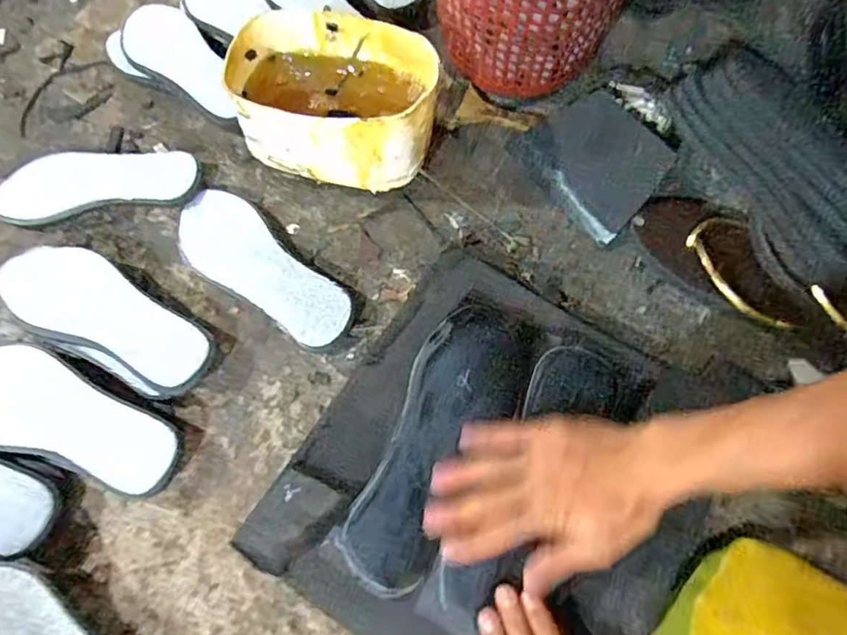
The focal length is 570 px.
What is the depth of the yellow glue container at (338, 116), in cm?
59.0
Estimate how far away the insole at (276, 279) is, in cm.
58.8
